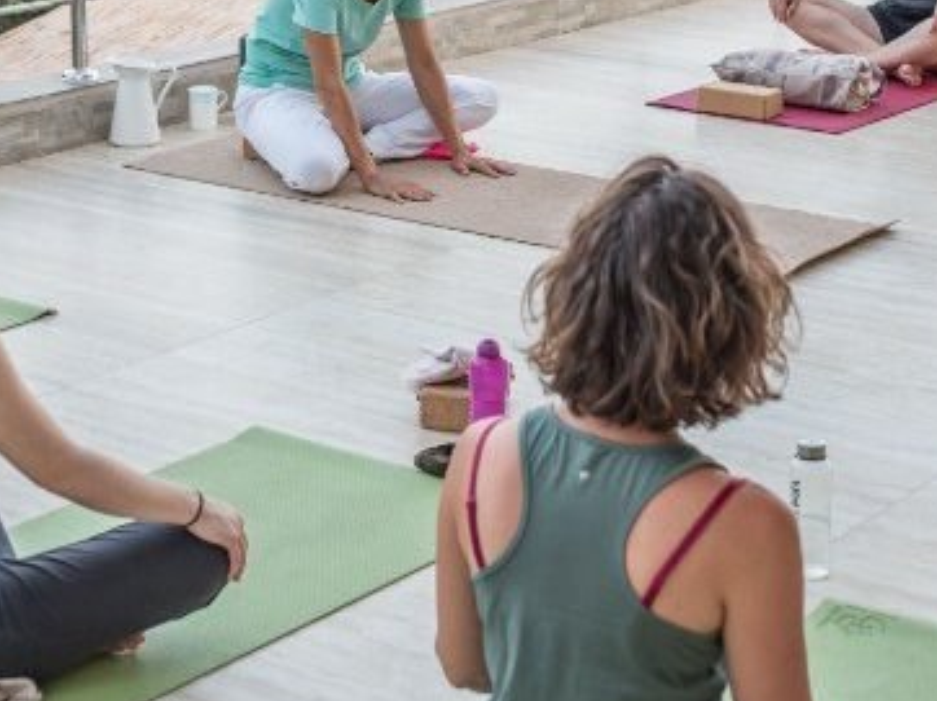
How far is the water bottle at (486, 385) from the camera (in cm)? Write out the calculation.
Endpoints: (489, 338), (489, 419)
True span ≈ 12.3 cm
Span in pixels = 419 − 338 = 81 px
Focal length ≈ 2650 px
Distance = focal length × true span / span in pixels = 2650 × 12.3 / 81 = 402.4 cm
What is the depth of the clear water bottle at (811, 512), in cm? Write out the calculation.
Endpoints: (811, 441), (811, 583)
True span ≈ 19.7 cm
Span in pixels = 583 − 441 = 142 px
Distance = focal length × true span / span in pixels = 2650 × 19.7 / 142 = 367.6 cm
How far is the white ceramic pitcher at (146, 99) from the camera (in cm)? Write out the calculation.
Endpoints: (142, 61), (142, 147)
True span ≈ 19.9 cm
Span in pixels = 147 − 61 = 86 px
Distance = focal length × true span / span in pixels = 2650 × 19.9 / 86 = 613.2 cm
